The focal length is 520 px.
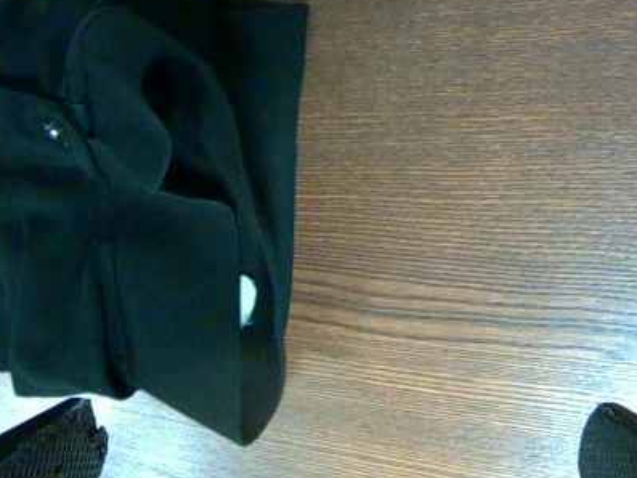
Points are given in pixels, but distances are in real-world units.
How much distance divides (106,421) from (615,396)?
0.297 meters

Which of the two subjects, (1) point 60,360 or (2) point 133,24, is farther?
(1) point 60,360

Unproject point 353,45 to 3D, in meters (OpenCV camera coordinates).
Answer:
(0.017, -0.089, 0.240)

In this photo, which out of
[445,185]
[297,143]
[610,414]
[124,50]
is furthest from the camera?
[297,143]

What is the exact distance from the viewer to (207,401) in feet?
0.811

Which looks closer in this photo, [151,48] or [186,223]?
[151,48]

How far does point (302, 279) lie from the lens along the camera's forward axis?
0.271 m

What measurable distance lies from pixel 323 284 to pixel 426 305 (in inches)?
2.09

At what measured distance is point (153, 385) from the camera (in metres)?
0.254

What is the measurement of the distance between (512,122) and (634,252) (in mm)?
75

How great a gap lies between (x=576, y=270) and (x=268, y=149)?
0.495 ft

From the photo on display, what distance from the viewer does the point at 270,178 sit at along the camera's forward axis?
25.4cm

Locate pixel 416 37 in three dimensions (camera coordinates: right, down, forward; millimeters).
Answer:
(44, -89, 229)

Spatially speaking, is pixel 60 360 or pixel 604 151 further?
pixel 60 360

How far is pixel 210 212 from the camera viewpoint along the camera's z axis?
0.239m

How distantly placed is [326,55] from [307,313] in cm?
12.9

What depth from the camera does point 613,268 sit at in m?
0.216

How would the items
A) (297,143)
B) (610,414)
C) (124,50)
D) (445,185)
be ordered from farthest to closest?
(297,143) → (445,185) → (124,50) → (610,414)

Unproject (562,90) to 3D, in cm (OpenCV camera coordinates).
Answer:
(10.1, -6.2, 21.1)

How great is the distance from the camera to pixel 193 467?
1.058 ft

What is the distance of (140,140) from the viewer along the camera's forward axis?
215mm

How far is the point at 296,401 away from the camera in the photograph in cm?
28.6

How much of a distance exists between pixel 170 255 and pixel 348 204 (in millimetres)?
87
